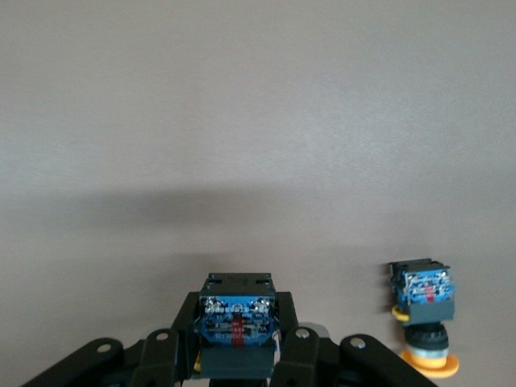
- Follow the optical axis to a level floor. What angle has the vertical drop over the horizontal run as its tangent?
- 86 degrees.
